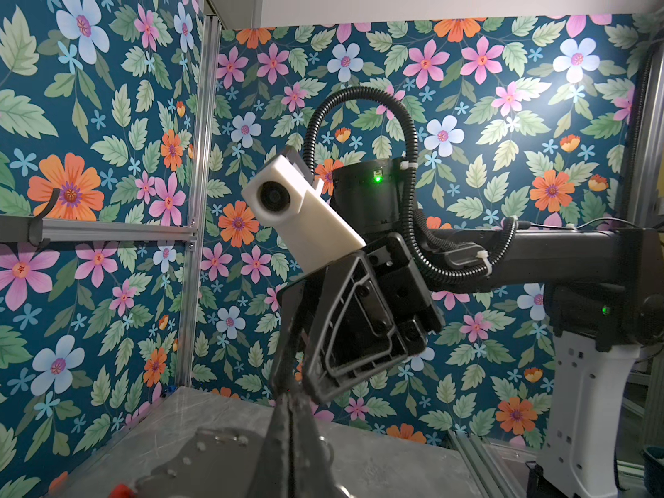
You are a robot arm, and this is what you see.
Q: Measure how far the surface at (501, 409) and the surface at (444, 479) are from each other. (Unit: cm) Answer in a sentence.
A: The direct distance between the surface at (501, 409) and the surface at (444, 479) works out to 24.7 centimetres.
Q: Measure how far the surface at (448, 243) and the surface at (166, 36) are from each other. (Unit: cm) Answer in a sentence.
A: The direct distance between the surface at (448, 243) and the surface at (166, 36) works out to 70.1 centimetres.
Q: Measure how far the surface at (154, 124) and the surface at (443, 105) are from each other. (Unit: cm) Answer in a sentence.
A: The direct distance between the surface at (154, 124) and the surface at (443, 105) works out to 66.9 centimetres.
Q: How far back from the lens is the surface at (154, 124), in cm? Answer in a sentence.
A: The camera sees the surface at (154, 124) at a depth of 55.8 centimetres.
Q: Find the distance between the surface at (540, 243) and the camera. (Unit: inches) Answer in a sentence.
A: The surface at (540, 243) lies at roughly 12.0 inches from the camera.
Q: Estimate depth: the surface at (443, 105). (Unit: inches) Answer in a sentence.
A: The camera sees the surface at (443, 105) at a depth of 28.2 inches.
